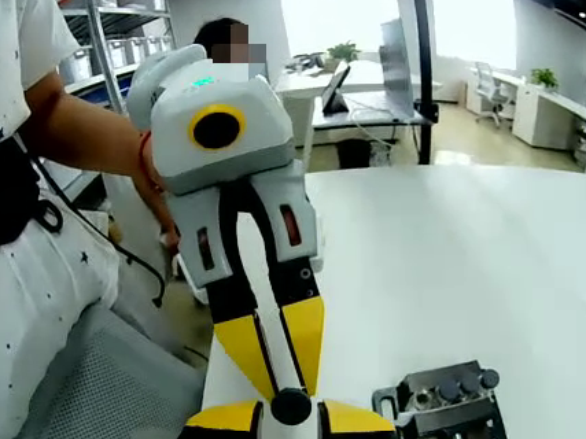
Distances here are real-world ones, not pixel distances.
**What distance separates the point at (x=362, y=384) from the point at (x=460, y=133)? Reply in plain English.**
Straight-line distance, the point at (x=362, y=384) to the point at (x=460, y=133): 3628 millimeters.

**What distance separates the point at (x=202, y=210) from the point at (x=317, y=198)? Reply in plain English.**
Straight-line distance, the point at (x=202, y=210) to the point at (x=317, y=198): 429 millimeters.

**What distance separates the point at (x=400, y=170) from the point at (x=180, y=365)? Reply in plain English.**
Straight-line distance, the point at (x=400, y=170) to the point at (x=180, y=365): 589 millimeters.

**Now determine: the point at (x=180, y=365) or the point at (x=179, y=147), which is farther from the camera? Use a full sentence.**
Of the point at (x=180, y=365) and the point at (x=179, y=147), the one farther from the camera is the point at (x=180, y=365).

**Depth-wise, which is further back, the point at (x=400, y=170) or the point at (x=460, y=133)? Use a full sentence.**
Between the point at (x=400, y=170) and the point at (x=460, y=133), the greater distance from the camera belongs to the point at (x=460, y=133).

**Depth of the point at (x=317, y=198) from the viewer? Use a full sentence.**
In camera coordinates, the point at (x=317, y=198) has a depth of 576 millimeters.

**Tell me the distance from the viewpoint to the point at (x=362, y=384). Use a full sentence.**
From the lens, the point at (x=362, y=384) is about 263 millimeters away.

